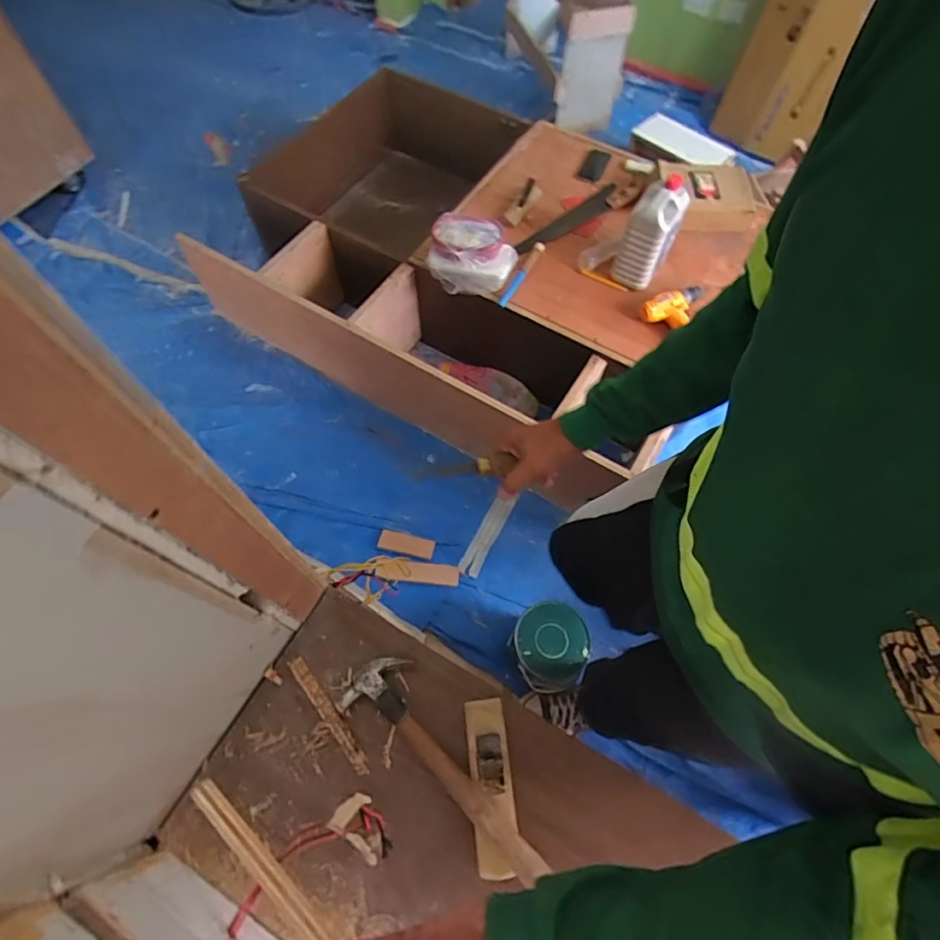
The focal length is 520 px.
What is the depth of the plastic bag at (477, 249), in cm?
143.3
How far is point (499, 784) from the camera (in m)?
0.621
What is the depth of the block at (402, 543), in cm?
147.4
